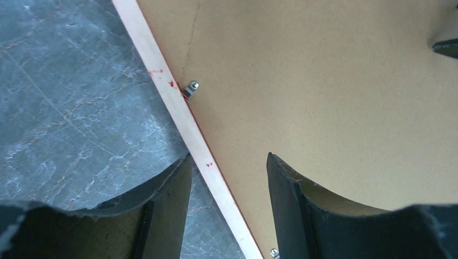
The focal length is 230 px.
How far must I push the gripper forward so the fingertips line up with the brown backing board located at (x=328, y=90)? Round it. 3 inches along the approach axis.
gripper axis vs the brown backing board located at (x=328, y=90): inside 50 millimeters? no
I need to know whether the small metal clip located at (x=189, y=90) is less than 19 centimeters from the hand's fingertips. yes
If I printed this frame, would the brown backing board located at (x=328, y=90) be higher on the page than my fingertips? Yes.
